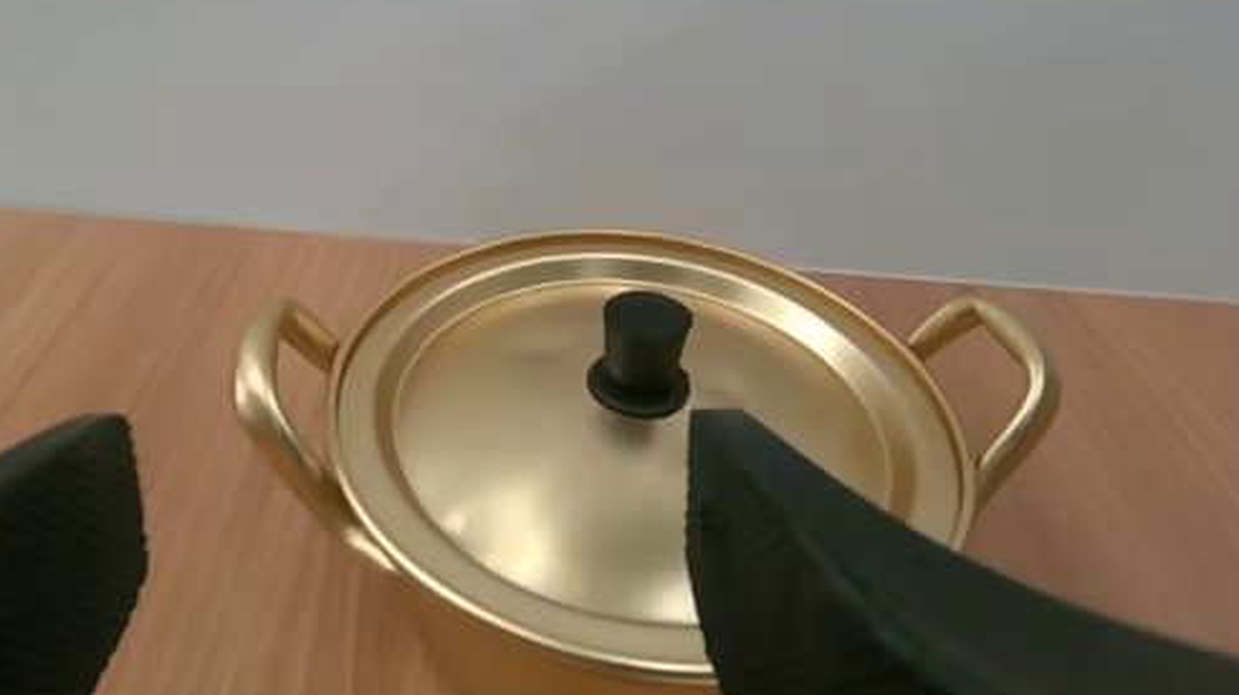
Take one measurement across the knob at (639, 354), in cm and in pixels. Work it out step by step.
True size ≈ 3.2 cm
Endpoints: (637, 418), (641, 292)
Size in the image = √((641 − 637)² + (418 − 292)²) = 126 px
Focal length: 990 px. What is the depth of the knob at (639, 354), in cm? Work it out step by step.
Depth = focal length × true size / size in the image = 990 × 3.2 / 126 = 25.1 cm
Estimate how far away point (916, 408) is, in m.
0.253
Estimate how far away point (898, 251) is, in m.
0.447
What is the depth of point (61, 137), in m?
0.436
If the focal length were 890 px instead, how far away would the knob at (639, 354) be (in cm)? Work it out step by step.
Depth = focal length × true size / size in the image = 890 × 3.2 / 126 = 22.6 cm
